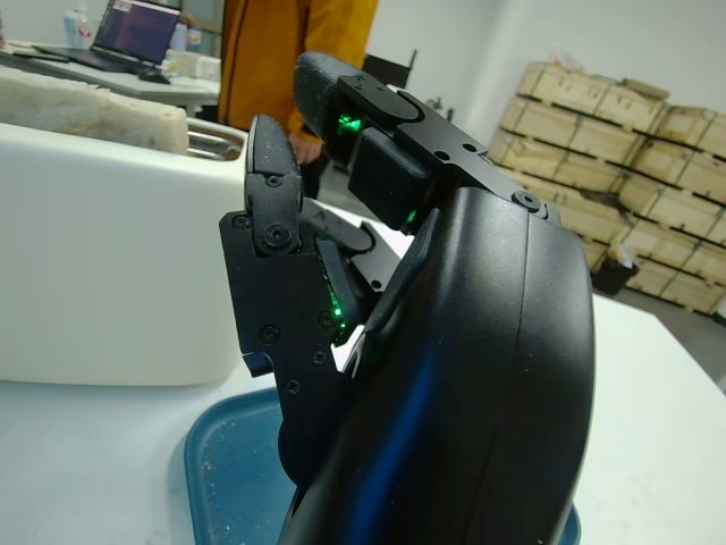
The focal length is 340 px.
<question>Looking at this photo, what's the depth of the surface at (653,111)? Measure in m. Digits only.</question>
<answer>2.734</answer>
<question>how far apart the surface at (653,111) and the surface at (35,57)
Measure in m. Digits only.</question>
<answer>3.933</answer>
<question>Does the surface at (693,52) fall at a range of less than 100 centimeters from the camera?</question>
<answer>no</answer>
